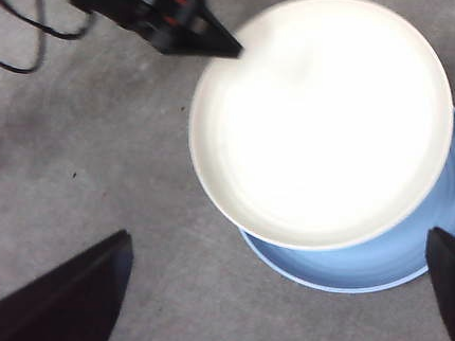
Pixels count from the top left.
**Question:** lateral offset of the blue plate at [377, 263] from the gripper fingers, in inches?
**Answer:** My estimate is 2.9 inches to the right.

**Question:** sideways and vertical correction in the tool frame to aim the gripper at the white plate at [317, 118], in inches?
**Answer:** It's 1.2 inches to the right and 2.4 inches down in the gripper's frame.

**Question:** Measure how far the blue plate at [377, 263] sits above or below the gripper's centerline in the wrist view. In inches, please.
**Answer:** Target offset 6.0 inches down.

